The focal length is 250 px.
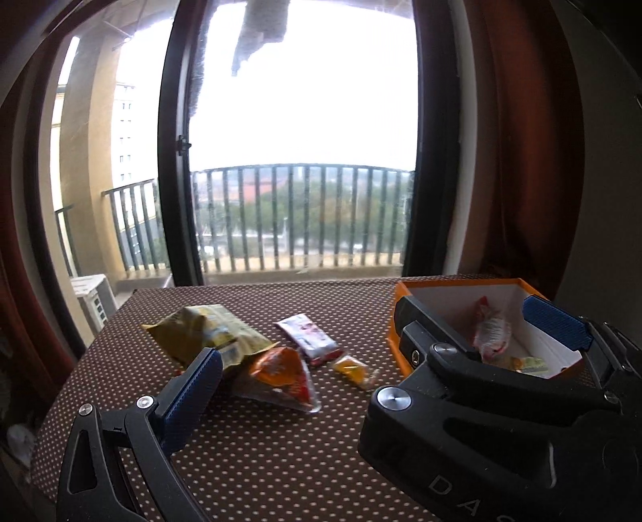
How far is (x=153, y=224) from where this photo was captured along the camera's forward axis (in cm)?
175.7

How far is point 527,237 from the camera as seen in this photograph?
520 mm

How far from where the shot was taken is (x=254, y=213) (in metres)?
0.689

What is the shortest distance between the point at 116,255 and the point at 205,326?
226.3cm

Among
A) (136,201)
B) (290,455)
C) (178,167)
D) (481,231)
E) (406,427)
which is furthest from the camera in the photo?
(136,201)

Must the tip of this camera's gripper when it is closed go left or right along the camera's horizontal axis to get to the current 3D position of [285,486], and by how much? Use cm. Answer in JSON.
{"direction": "left", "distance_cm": 3.9}

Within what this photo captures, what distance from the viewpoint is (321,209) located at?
724 mm

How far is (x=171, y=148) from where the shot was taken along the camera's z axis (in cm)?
47.3

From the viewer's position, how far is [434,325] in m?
0.090

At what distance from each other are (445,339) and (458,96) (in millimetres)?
790

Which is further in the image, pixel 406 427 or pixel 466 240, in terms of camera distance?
pixel 466 240

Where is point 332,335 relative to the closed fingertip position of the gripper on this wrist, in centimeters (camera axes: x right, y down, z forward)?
(1.6, 6.5, 28.2)

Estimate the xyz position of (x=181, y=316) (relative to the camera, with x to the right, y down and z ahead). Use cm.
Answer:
(-19.6, 5.4, 29.8)

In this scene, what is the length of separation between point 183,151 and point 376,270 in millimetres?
717

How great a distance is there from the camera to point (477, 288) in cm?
34.3

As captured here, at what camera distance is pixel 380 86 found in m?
0.555

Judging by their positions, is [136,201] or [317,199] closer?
[317,199]

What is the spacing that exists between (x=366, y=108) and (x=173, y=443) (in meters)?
0.780

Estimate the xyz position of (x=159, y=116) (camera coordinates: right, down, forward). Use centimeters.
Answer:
(-41.6, -40.7, 42.1)

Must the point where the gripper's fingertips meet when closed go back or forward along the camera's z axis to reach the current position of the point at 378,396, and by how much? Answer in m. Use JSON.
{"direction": "back", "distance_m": 0.078}

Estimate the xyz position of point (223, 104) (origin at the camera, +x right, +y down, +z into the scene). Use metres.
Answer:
(-0.272, -0.470, 0.509)

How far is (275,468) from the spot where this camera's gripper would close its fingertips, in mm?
193

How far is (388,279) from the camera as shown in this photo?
0.608m

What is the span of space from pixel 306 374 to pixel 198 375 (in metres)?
0.258

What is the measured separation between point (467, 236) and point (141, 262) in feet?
8.144

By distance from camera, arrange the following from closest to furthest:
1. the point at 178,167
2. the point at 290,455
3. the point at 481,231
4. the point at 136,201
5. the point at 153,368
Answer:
the point at 290,455 < the point at 153,368 < the point at 178,167 < the point at 481,231 < the point at 136,201

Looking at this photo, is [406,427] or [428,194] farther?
[428,194]
